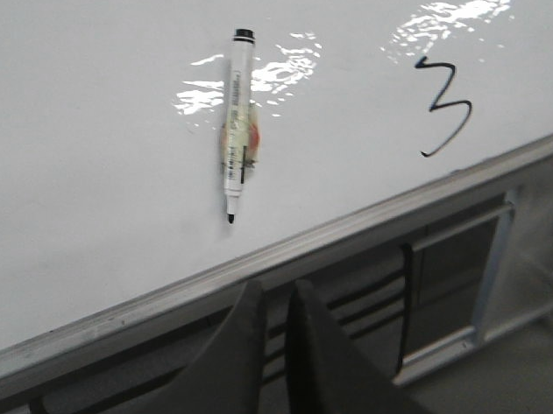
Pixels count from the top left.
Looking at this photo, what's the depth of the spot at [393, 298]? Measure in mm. The spot at [393, 298] sits about 507 millimetres away.
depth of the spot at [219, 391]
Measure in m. Its depth is about 0.067 metres.
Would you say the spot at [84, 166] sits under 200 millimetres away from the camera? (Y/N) N
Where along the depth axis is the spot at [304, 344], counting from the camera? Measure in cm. The spot at [304, 344] sits about 8.4 centimetres away.
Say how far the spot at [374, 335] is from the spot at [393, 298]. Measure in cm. Approximately 6.4 centimetres.
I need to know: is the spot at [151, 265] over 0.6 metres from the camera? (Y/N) N
